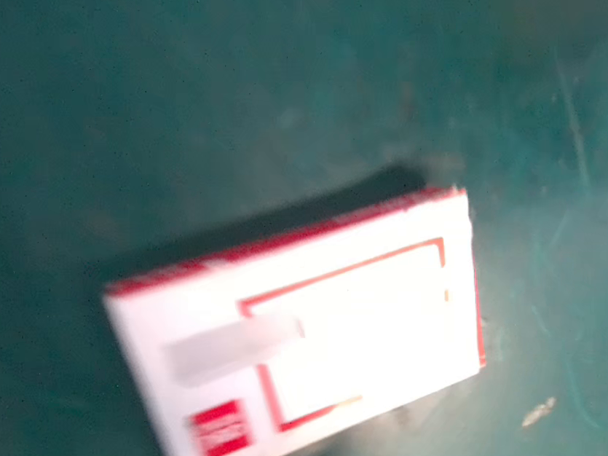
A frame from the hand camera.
What is the distance between the camera and the staple box at <295, 340>?
A: 66 mm
B: 93 mm
B
Hey, which is nearer the camera, the spot at <306, 201> or the spot at <585, 280>?
A: the spot at <585, 280>
B: the spot at <306, 201>
B
Does the spot at <331, 199> appear closer to the camera than the spot at <563, 381> in this picture?
A: Yes
B: No
A
So how far is the spot at <72, 117> from the staple box at <295, 340>?
A: 53 mm
B: 6 mm
C: 26 mm
D: 13 mm
A
Is the spot at <70, 13> more distant from the camera than 70 mm?
A: No
B: Yes
B
The spot at <65, 293> is how far from the camera?
A: 95 mm
B: 206 mm
A
Give me the depth of the spot at <72, 117>.
A: 57 mm
B: 156 mm
C: 94 mm
D: 34 mm
C
how far is it the spot at <306, 201> to the spot at <563, 381>
A: 171 mm
B: 90 mm
B
